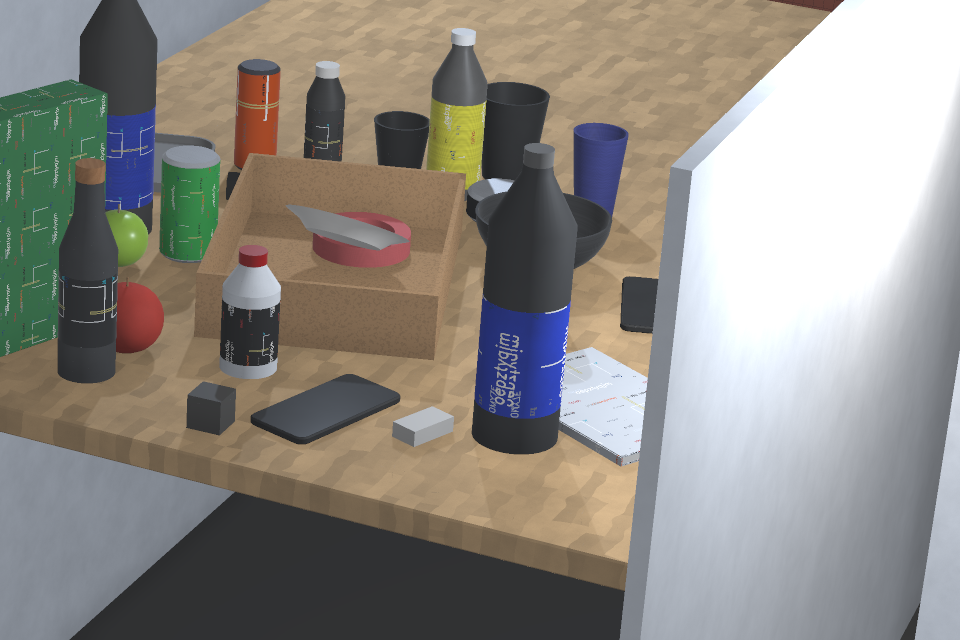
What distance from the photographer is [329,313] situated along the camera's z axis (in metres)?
2.971

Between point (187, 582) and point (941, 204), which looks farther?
point (187, 582)

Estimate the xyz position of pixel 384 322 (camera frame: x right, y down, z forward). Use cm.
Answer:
(-10.2, 0.3, 297.0)

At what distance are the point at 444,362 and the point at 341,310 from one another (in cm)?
12.4

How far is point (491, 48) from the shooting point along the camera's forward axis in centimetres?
399.7

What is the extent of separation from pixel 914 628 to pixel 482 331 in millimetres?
1602

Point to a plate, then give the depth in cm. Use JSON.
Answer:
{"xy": [345, 229], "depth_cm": 310.2}

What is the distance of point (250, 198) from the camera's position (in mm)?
3314

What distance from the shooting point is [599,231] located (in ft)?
10.716

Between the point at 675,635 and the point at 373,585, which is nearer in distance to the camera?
the point at 675,635

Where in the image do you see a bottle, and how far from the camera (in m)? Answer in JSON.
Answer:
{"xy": [325, 114], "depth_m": 3.463}

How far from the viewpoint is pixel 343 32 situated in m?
4.015

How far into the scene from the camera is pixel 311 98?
3.462 m

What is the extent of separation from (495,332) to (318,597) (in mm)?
1447

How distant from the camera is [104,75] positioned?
3143mm

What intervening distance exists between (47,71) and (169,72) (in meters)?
0.291

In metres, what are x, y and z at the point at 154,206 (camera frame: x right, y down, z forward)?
(-0.391, -0.136, 3.335)

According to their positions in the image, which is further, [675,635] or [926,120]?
[926,120]

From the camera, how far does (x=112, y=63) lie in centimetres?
313.6
